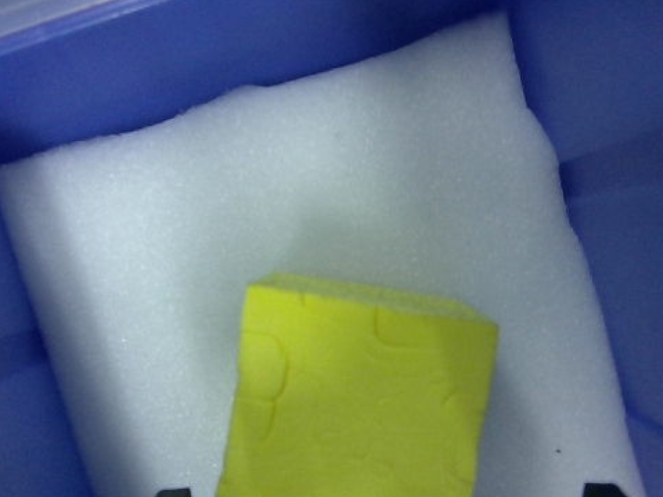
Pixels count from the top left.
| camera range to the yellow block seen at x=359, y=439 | 6.1 inches. |
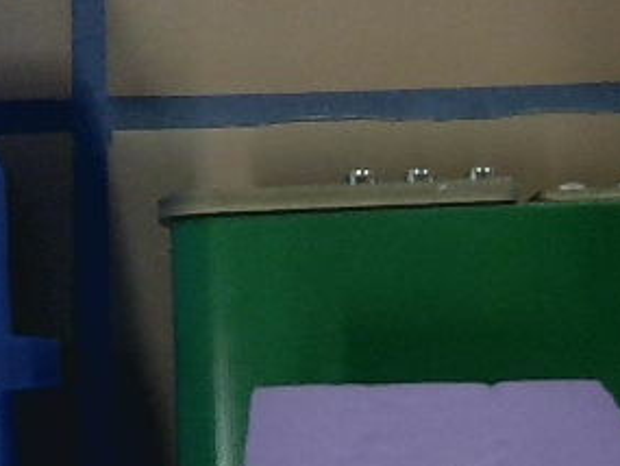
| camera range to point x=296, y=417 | 6.3 inches. |
